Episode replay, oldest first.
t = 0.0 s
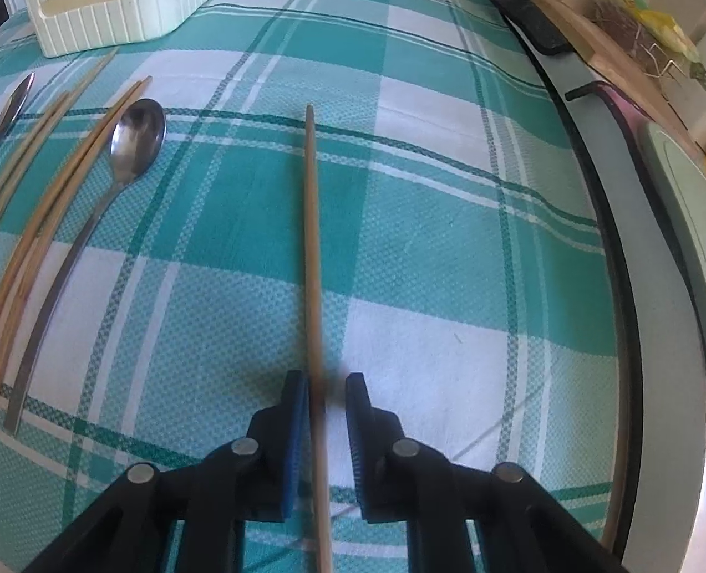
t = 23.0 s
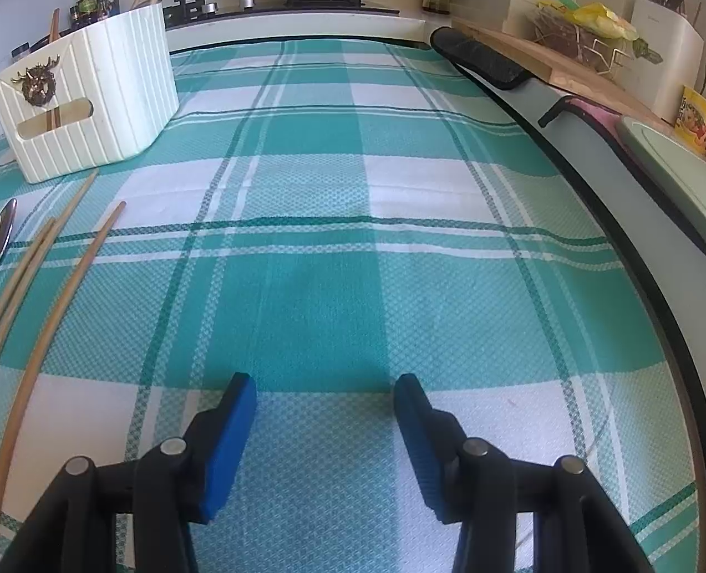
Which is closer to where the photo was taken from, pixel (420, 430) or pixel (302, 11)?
pixel (420, 430)
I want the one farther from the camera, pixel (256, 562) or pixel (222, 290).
pixel (222, 290)
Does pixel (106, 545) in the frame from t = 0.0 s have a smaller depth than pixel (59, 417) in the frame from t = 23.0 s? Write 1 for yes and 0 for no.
1
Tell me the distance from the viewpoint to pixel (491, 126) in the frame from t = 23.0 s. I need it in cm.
around 29.1 cm
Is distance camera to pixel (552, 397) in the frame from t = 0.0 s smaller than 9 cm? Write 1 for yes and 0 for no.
0
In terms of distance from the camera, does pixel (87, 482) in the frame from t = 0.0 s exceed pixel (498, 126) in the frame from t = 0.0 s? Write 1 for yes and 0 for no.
0
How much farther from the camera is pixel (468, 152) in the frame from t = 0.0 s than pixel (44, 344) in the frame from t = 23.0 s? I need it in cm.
7.8 cm
